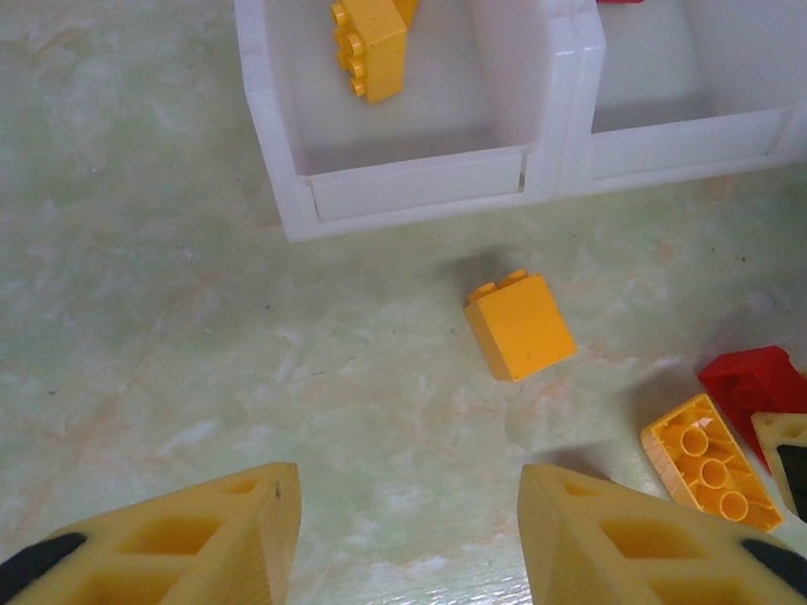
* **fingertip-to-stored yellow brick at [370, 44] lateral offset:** 1.9 cm left.
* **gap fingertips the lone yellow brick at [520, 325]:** 12.8 cm.
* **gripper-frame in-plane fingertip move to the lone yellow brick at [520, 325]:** 4.7 cm right, 4.0 cm down.
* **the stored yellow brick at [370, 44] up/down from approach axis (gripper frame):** 6.6 cm up.
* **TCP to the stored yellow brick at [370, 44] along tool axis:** 16.6 cm.
